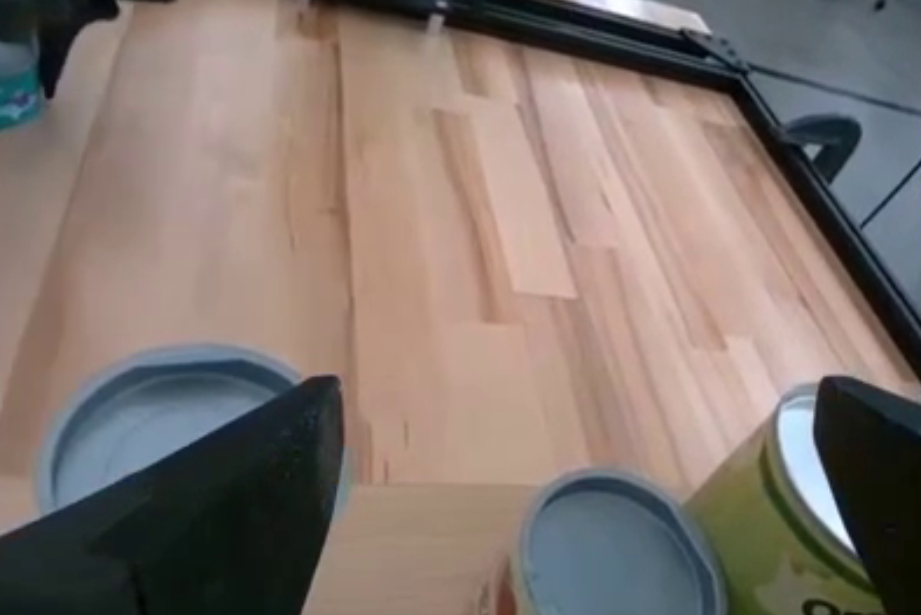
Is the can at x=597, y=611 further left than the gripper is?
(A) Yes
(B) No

B

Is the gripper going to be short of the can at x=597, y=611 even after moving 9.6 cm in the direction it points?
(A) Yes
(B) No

B

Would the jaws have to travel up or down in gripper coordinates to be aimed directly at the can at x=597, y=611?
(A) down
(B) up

A

